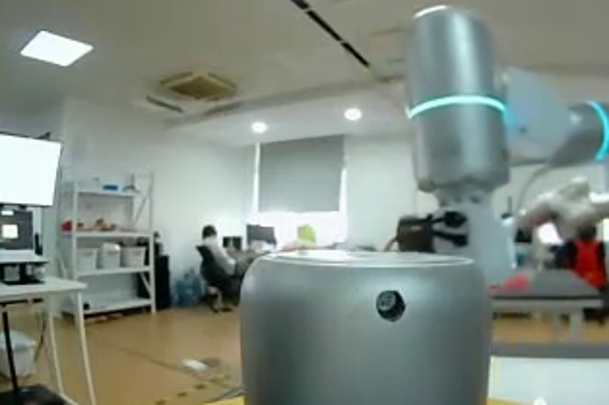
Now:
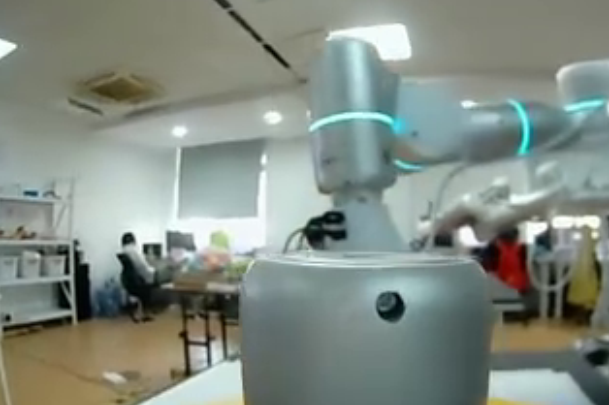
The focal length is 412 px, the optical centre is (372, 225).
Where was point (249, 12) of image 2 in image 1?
[327, 12]
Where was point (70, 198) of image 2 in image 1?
[150, 192]
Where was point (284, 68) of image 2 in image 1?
[363, 67]
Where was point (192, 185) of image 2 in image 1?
[273, 180]
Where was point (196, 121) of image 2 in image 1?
[276, 118]
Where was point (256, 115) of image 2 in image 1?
[337, 112]
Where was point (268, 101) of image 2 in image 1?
[348, 99]
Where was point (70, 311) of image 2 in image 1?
[149, 300]
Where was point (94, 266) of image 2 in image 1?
[173, 257]
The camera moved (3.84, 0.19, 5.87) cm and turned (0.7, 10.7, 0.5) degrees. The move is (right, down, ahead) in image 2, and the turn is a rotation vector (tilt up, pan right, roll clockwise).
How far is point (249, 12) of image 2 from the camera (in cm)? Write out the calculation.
Match in image 1: (327, 12)
Lens distortion: too large to triangulate
Estimated depth ~ 261.3 cm
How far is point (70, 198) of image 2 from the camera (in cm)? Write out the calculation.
Match in image 1: (150, 192)
Lens distortion: too large to triangulate
Estimated depth ~ 398.7 cm
